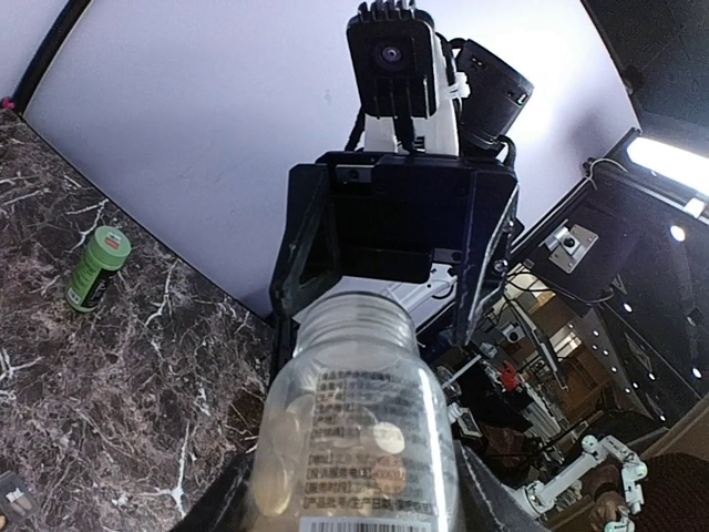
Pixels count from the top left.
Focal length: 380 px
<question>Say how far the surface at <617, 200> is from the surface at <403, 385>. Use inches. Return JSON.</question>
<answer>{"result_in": 32.9}</answer>
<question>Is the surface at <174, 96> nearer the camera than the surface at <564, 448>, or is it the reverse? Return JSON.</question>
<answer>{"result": "surface at <174, 96>"}</answer>
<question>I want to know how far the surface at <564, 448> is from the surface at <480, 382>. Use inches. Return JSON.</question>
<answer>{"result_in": 50.5}</answer>
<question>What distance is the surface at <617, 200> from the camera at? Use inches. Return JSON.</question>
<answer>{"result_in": 26.2}</answer>
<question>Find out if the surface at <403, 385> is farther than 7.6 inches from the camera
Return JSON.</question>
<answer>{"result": false}</answer>
